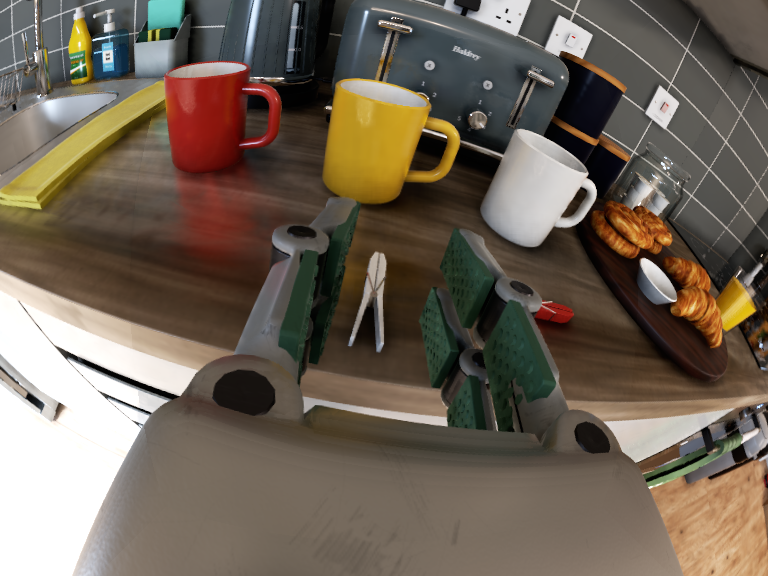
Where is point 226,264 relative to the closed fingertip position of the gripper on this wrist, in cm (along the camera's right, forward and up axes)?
(-10.6, 6.4, 1.4)

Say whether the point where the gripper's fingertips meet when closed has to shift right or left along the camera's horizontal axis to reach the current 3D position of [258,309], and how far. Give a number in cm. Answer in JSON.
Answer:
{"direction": "left", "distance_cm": 2.9}

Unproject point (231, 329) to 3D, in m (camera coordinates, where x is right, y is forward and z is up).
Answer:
(-0.084, 0.165, -0.023)

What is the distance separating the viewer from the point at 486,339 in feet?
0.315

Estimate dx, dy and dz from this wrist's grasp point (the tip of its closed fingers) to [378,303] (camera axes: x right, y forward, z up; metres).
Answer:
(-0.007, 0.061, -0.010)

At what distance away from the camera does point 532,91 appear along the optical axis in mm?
313

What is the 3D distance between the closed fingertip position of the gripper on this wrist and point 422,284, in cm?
9.8

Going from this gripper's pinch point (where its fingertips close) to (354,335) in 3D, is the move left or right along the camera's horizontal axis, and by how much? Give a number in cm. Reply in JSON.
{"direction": "left", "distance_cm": 1.9}

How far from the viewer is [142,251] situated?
18.1cm

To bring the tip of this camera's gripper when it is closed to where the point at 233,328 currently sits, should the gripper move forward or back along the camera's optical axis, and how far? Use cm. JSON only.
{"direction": "forward", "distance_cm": 3.6}

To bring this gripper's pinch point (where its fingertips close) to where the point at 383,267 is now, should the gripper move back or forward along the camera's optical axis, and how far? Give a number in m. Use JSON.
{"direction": "forward", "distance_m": 0.083}

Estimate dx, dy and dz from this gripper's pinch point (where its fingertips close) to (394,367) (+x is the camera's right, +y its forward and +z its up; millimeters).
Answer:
(2, 46, -45)

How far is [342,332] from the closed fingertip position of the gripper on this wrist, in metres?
0.066

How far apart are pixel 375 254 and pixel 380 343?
0.228 ft

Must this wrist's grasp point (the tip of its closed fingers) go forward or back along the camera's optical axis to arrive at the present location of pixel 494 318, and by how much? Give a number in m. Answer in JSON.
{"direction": "back", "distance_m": 0.036}

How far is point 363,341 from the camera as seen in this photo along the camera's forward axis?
182 millimetres

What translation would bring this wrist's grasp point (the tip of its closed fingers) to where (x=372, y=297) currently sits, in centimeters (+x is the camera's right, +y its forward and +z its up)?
(-1.1, 6.3, -0.7)

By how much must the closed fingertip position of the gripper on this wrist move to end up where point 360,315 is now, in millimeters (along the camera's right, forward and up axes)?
(-17, 52, -17)
